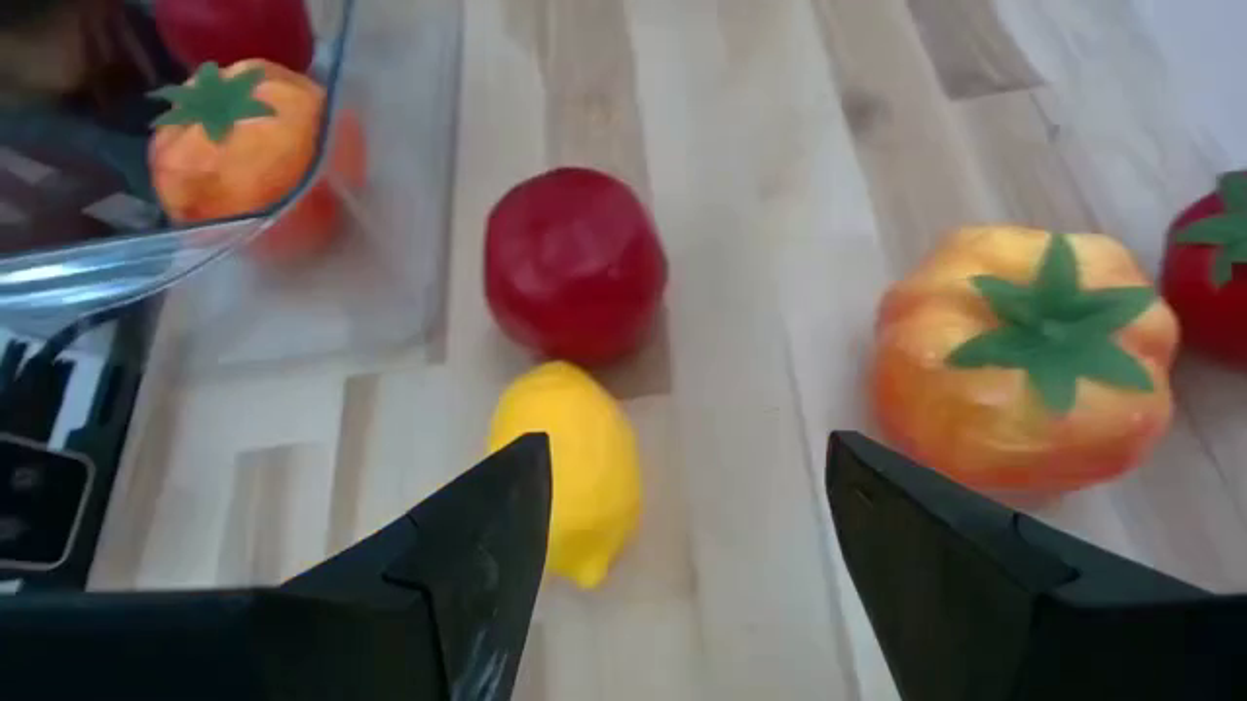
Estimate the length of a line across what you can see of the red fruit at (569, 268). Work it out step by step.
Real size ≈ 6.2 cm
Opposite edges: (484, 268), (665, 268)
Apparent size = 665 − 484 = 181 px
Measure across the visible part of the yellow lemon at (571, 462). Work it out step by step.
Real size ≈ 6.4 cm
Opposite edges: (528, 373), (616, 555)
Apparent size = √((616 − 528)² + (555 − 373)²) = 202 px
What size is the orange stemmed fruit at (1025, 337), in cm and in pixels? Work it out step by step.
Real size ≈ 7.3 cm
Opposite edges: (1010, 494), (1036, 230)
Apparent size = √((1036 − 1010)² + (494 − 230)²) = 265 px
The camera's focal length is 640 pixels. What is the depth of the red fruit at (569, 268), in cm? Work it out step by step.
Depth = focal length × real size ÷ apparent size = 640 × 6.2 ÷ 181 = 21.9 cm
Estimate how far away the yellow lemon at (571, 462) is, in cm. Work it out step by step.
Depth = focal length × real size ÷ apparent size = 640 × 6.4 ÷ 202 = 20.3 cm
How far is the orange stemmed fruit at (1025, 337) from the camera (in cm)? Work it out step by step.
Depth = focal length × real size ÷ apparent size = 640 × 7.3 ÷ 265 = 17.6 cm
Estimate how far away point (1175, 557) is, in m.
0.190
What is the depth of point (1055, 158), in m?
0.252
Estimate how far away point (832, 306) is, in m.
0.242
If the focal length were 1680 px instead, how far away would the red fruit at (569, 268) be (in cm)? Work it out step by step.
Depth = focal length × real size ÷ apparent size = 1680 × 6.2 ÷ 181 = 57.5 cm
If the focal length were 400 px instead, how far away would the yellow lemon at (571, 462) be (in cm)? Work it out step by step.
Depth = focal length × real size ÷ apparent size = 400 × 6.4 ÷ 202 = 12.7 cm
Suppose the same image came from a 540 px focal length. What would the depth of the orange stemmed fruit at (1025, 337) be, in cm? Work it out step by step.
Depth = focal length × real size ÷ apparent size = 540 × 7.3 ÷ 265 = 14.9 cm
